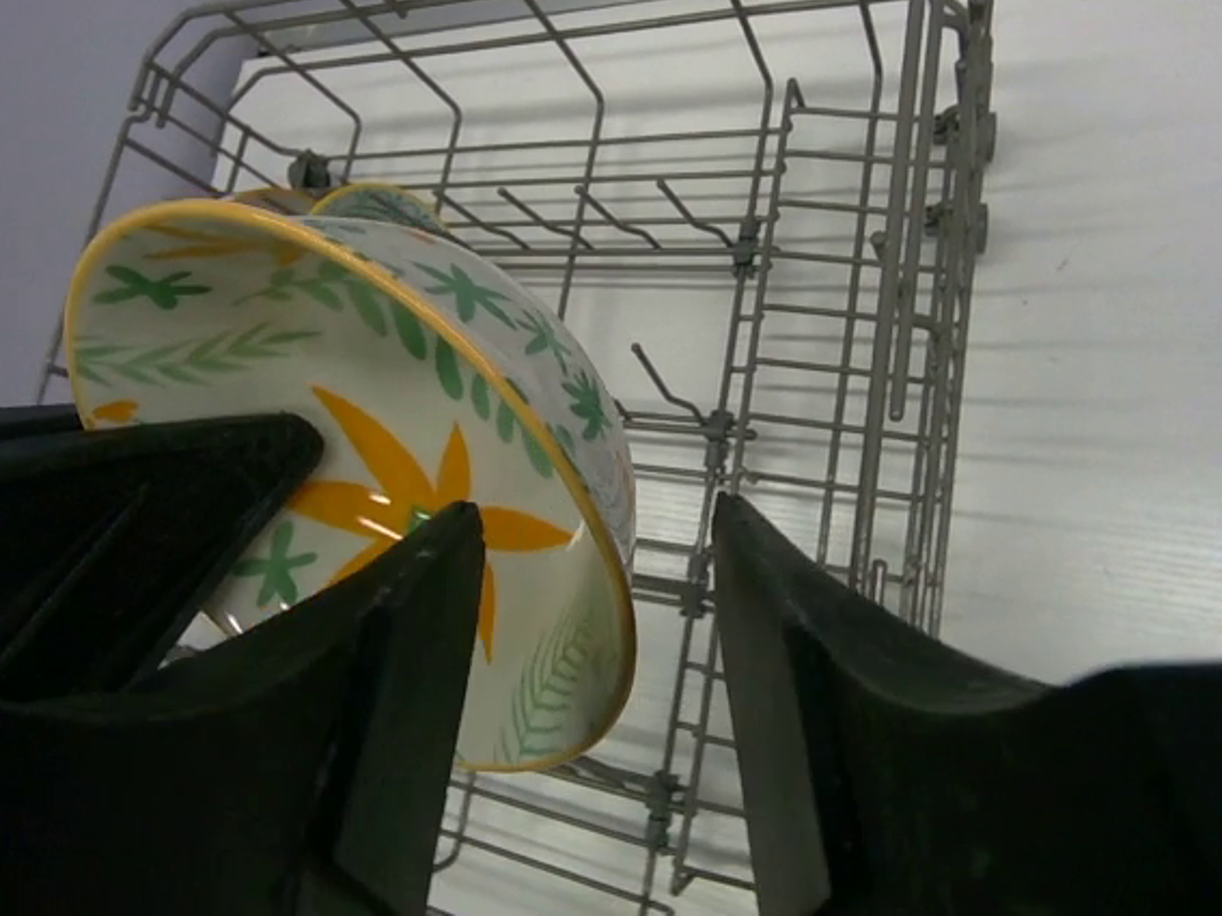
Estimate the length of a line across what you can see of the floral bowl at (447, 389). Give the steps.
Actual size: about 10.7 cm
Edges: (74, 279), (628, 595)
Size in pixels = sqrt((628 - 74)^2 + (595 - 279)^2) = 638 px
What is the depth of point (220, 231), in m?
0.134
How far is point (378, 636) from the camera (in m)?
0.087
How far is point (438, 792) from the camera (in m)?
0.106
